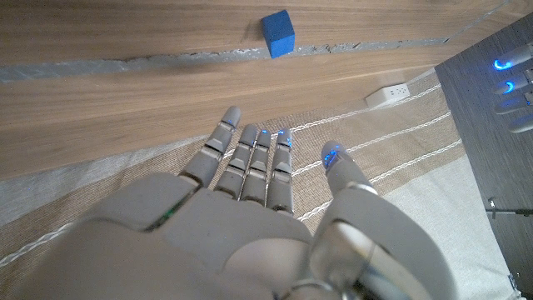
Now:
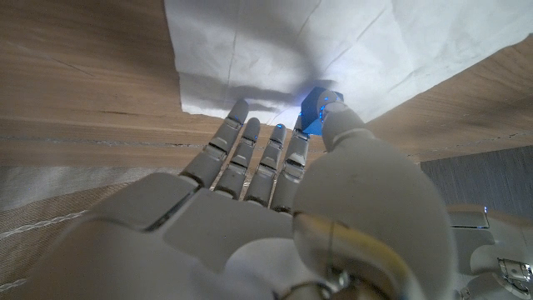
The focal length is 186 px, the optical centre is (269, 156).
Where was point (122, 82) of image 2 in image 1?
out of view
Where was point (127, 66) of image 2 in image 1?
out of view
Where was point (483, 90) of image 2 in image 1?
out of view
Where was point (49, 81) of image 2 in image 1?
out of view
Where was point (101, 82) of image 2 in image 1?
out of view
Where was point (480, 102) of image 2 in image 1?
out of view
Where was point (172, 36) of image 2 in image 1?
out of view
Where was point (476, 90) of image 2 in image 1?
out of view
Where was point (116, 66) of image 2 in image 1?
out of view
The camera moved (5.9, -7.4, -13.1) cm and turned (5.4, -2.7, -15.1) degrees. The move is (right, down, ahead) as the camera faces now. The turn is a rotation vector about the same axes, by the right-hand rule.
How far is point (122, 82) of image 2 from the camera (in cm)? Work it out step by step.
Same point in image 1: out of view, so can't triangulate
Estimated depth ~ 14.4 cm
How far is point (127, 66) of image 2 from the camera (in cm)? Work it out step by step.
Same point in image 1: out of view, so can't triangulate
Estimated depth ~ 12.6 cm
